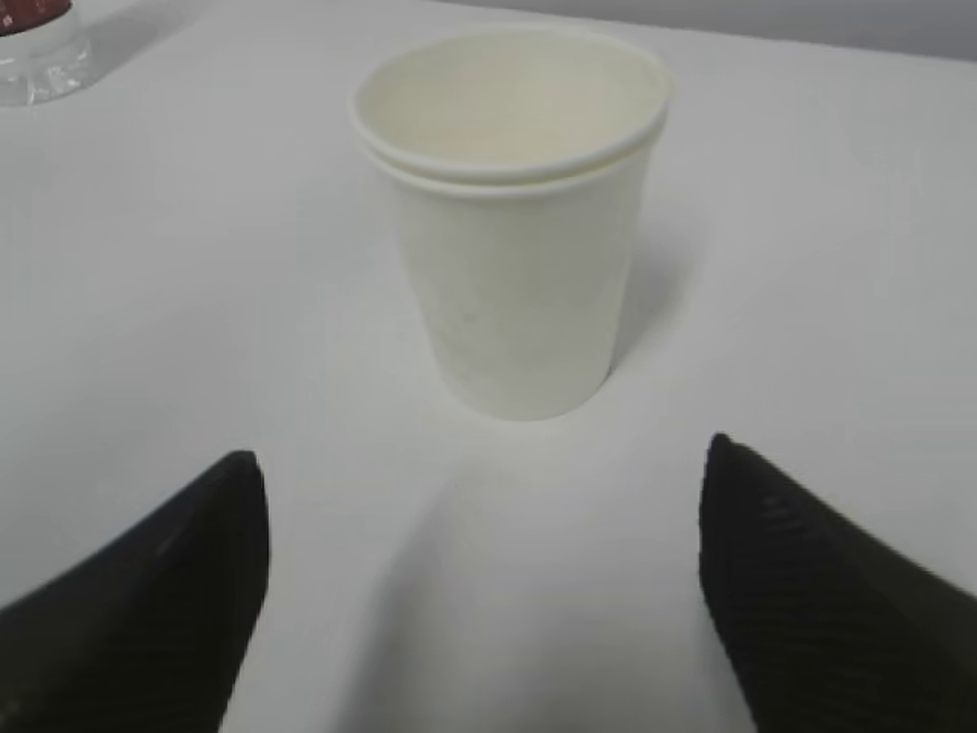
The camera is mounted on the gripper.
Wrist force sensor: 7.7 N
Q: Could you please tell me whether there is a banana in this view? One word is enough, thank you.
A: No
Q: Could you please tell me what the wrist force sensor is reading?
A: It reads 7.7 N.
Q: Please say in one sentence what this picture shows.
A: The picture shows a white cup on a light-coloured surface, in front of a gripper's two open dark fingers.
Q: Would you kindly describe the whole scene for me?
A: A plain white cup stands upright on a smooth, pale surface, with two dark gripper fingers reaching in from the bottom corners. At the top left, part of a clear object with a dark reddish-brown section is visible at the edge of the view.
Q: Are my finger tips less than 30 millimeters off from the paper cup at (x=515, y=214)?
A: No
